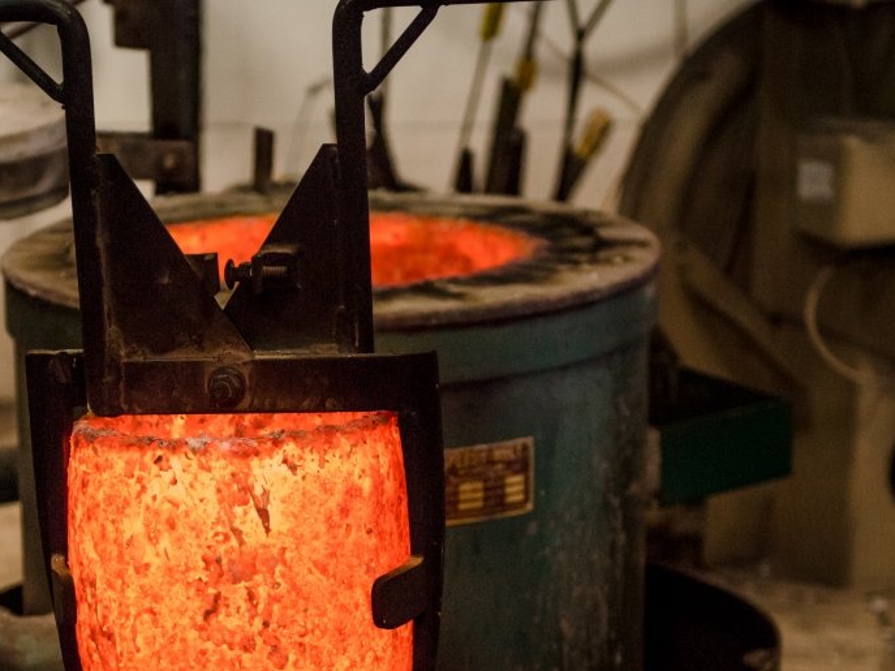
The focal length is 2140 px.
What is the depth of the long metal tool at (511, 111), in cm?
395.9
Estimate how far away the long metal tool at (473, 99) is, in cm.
430.9
